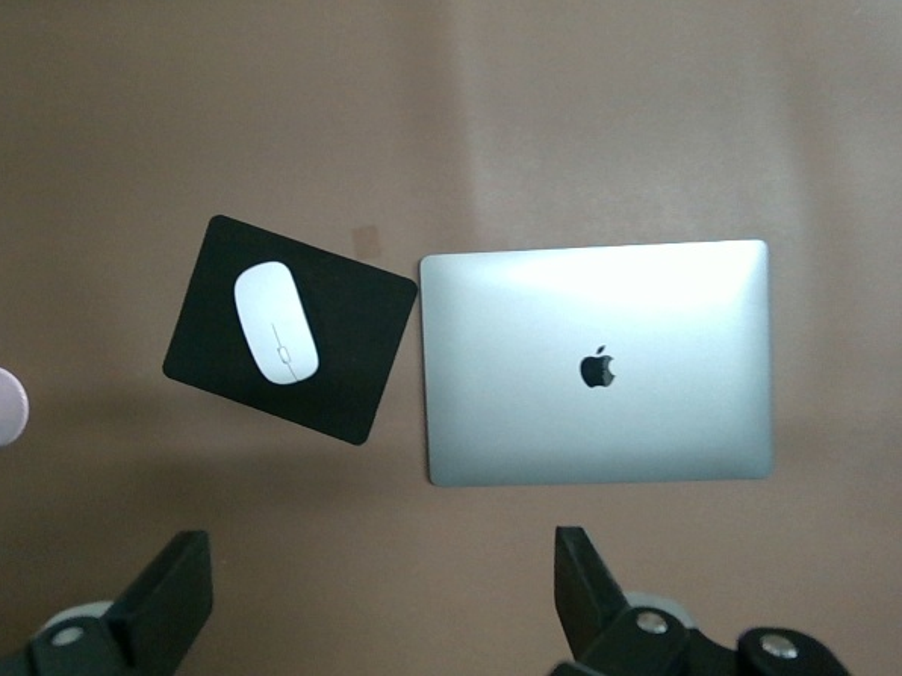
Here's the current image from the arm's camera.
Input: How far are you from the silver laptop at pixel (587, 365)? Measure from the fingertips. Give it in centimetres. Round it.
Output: Around 39 cm, I'd say.
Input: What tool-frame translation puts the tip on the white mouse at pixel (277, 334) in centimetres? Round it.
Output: Go 12 cm left, 2 cm up and 36 cm forward.
